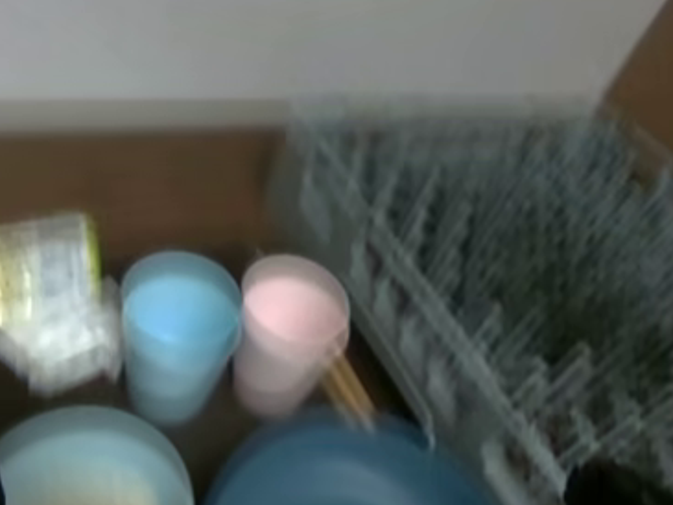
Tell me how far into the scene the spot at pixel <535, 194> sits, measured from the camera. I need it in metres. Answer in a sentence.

The spot at pixel <535, 194> sits about 0.762 m away.

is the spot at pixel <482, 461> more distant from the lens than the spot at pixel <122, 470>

yes

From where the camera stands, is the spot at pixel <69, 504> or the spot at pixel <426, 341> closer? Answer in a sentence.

The spot at pixel <69, 504> sits closer.

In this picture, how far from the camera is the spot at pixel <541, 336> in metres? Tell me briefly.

Approximately 0.581 m.

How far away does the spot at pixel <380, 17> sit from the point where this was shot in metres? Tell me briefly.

0.725 m from the camera.

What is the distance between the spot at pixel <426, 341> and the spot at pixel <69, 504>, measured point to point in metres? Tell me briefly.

Straight line: 0.259 m.

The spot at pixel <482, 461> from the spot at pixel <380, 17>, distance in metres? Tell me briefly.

Approximately 0.530 m.

